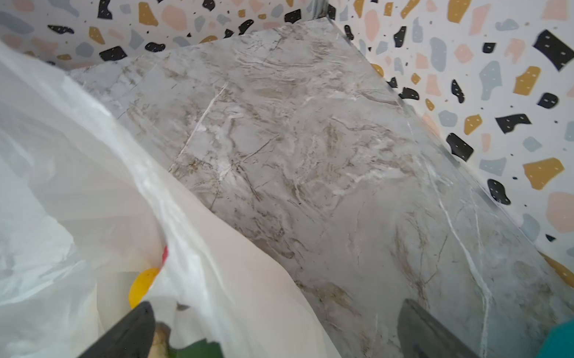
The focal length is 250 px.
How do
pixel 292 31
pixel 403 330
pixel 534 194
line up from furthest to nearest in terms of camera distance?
pixel 292 31, pixel 534 194, pixel 403 330

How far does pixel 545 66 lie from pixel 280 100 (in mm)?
415

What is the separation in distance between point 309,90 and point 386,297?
0.402 metres

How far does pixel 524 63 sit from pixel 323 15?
1.719 feet

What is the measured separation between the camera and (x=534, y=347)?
35.2 centimetres

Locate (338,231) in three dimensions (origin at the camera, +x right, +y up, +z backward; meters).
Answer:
(0.082, -0.079, -0.403)

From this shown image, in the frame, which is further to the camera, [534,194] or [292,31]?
[292,31]

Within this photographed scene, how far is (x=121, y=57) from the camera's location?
60.8cm

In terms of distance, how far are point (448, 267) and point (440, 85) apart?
1.073 ft

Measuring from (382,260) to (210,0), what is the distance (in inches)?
26.35

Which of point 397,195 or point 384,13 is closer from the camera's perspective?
point 397,195

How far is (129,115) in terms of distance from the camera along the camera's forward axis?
1.565ft

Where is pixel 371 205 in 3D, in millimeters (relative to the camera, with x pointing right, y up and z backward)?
(142, -42, -431)

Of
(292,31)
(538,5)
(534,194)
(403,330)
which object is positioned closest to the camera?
(403,330)

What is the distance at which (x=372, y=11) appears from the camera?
588mm

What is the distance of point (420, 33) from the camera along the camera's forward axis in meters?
0.502

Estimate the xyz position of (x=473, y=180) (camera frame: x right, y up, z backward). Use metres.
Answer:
(0.354, -0.002, -0.487)

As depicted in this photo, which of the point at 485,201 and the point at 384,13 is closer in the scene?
the point at 485,201

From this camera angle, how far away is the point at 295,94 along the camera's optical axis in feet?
1.784

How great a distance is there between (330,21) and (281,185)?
0.515 meters

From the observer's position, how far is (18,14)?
46.8cm

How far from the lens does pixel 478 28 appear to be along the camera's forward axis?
1.358 ft

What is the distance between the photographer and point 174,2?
57.1cm
